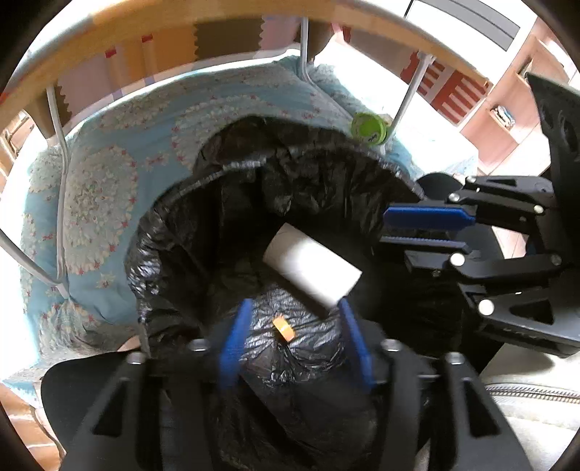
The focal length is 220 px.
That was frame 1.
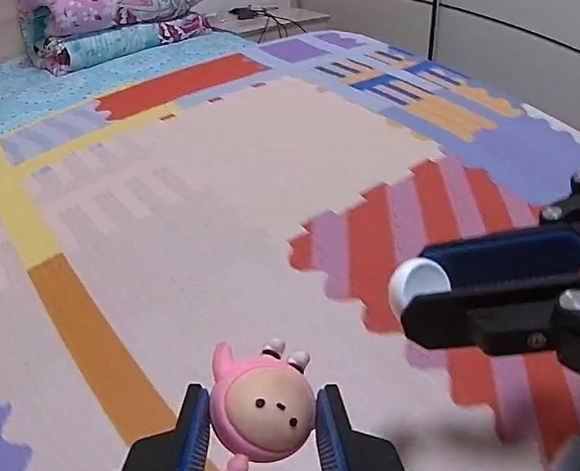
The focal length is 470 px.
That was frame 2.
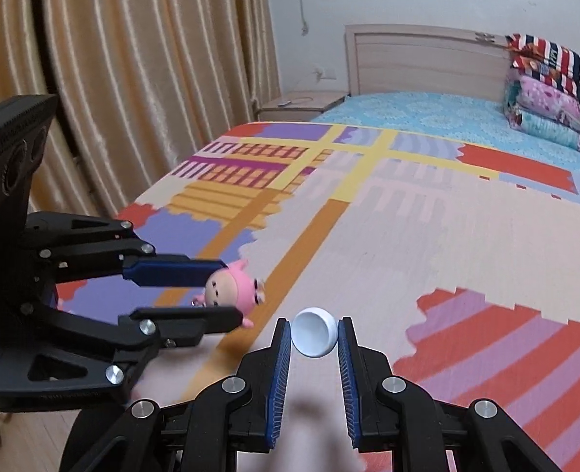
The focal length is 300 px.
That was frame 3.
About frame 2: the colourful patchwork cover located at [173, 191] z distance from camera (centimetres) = 30.6
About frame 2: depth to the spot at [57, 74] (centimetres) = 133.0
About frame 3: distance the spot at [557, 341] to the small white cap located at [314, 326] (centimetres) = 18.8
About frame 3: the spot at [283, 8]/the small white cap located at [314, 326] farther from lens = spot at [283, 8]
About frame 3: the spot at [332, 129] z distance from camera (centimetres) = 47.6
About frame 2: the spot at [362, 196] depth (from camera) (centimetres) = 30.3
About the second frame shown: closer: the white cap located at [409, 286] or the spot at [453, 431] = white cap located at [409, 286]
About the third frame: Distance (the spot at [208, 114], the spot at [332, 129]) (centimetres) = 137.8
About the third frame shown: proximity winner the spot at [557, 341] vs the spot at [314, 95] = spot at [557, 341]
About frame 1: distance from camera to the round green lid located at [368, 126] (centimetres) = 37.8
